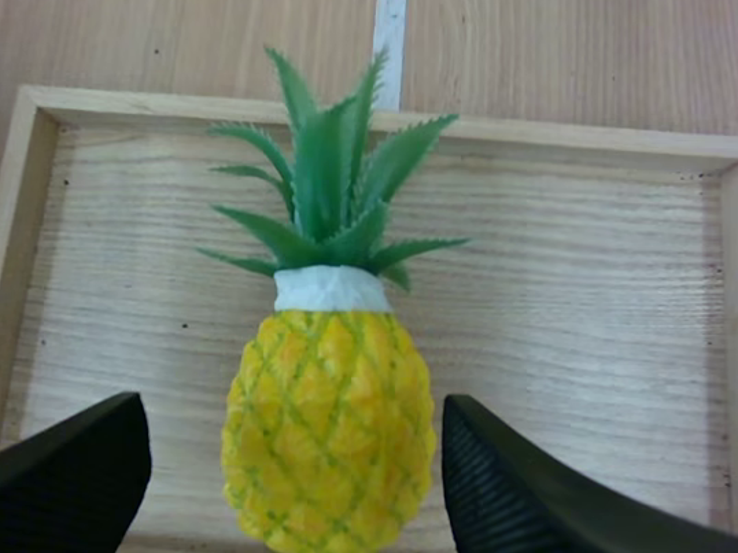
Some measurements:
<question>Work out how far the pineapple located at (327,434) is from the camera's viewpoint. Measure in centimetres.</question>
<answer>12 centimetres</answer>
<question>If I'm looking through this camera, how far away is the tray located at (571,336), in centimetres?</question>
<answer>18 centimetres</answer>
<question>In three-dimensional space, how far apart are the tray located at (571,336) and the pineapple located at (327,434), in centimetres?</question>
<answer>10 centimetres</answer>
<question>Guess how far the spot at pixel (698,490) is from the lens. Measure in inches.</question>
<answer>7 inches</answer>
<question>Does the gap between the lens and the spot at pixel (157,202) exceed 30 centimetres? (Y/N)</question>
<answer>N</answer>
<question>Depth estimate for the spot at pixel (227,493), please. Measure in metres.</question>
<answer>0.14 metres</answer>
